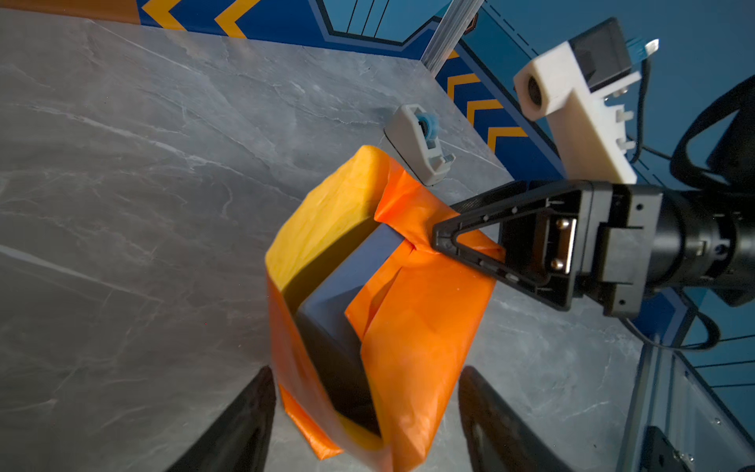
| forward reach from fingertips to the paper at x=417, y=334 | 3 cm |
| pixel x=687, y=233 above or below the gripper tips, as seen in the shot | above |
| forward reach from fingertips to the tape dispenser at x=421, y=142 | 35 cm |
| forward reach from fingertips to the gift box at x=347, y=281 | 5 cm |
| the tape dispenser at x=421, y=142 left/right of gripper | right |
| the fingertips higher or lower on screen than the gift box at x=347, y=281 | lower |
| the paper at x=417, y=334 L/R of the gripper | right |
